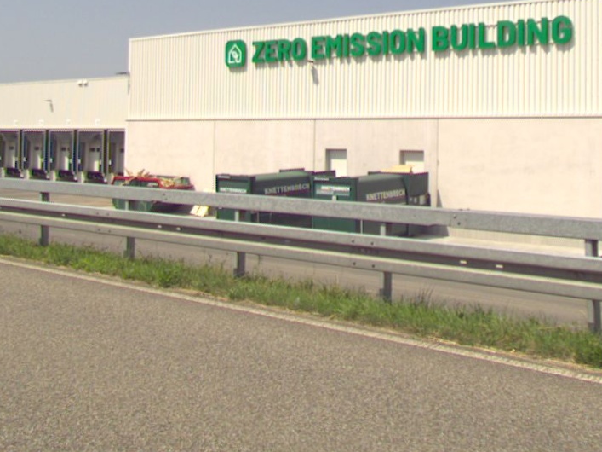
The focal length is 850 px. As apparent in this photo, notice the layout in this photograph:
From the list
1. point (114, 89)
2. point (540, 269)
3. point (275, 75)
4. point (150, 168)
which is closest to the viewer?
point (540, 269)

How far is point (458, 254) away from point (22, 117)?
59128 mm

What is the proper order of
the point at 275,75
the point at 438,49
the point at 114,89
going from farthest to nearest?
the point at 114,89 → the point at 275,75 → the point at 438,49

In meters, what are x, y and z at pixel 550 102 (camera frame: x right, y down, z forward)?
(8.76, -4.18, 29.25)

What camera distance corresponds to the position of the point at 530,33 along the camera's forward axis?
29.4 m

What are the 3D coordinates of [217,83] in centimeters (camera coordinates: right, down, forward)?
(-390, -647, 3942)

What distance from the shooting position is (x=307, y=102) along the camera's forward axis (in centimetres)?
3611

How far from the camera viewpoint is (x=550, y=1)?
1138 inches

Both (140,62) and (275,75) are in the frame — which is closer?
(275,75)

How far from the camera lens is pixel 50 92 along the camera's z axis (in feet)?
245

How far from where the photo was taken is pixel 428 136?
32.3 meters

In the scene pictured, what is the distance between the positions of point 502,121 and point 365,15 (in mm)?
7494

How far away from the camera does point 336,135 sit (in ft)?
115

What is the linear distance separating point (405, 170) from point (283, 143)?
24.4 feet

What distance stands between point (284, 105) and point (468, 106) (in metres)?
9.00

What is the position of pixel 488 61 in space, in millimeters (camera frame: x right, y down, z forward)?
(6923, -5856, 30659)

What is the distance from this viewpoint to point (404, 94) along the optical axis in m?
32.9

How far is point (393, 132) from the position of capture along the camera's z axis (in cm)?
3329

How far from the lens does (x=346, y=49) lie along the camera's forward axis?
113ft

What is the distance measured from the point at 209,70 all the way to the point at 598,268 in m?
21.5

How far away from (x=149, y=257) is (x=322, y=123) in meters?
11.8

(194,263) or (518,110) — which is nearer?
(194,263)

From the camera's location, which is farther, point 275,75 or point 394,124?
point 275,75
